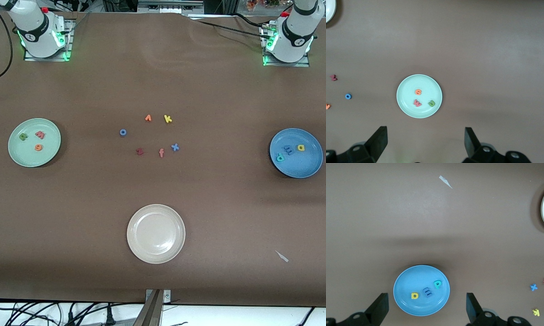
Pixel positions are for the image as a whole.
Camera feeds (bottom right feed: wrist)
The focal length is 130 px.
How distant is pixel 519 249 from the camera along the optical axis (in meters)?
0.49

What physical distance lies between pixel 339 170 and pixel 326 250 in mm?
254

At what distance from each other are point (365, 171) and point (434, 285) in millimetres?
432

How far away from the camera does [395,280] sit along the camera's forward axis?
47.3 centimetres

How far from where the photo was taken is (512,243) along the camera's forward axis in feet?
1.60

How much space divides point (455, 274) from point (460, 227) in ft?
0.56

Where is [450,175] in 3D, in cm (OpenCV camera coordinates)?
(4.6, -22.6, 42.1)

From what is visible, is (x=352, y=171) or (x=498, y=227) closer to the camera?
(x=352, y=171)

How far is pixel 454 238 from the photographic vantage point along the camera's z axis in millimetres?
463

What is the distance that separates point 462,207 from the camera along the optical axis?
445 mm

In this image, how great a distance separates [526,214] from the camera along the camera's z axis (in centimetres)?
47.0

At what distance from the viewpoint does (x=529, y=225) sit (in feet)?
1.57

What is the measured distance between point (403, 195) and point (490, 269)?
40.8 centimetres

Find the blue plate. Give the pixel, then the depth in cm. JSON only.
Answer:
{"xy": [402, 282], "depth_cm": 46.8}

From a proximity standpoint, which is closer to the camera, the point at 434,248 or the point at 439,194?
the point at 439,194

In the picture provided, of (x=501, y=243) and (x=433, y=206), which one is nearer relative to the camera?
(x=433, y=206)

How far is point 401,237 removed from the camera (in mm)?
445

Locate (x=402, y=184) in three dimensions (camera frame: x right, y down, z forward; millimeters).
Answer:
(-107, -193, 413)
